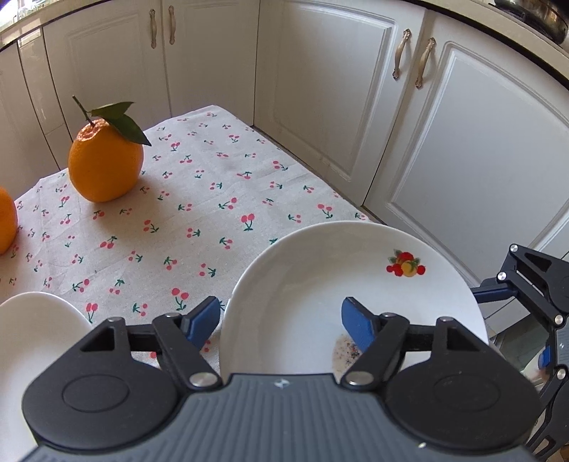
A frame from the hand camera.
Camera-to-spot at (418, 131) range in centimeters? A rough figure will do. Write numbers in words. Fifty-eight centimetres.
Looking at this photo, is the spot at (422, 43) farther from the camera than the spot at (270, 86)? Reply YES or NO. NO.
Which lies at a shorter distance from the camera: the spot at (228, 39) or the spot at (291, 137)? The spot at (228, 39).
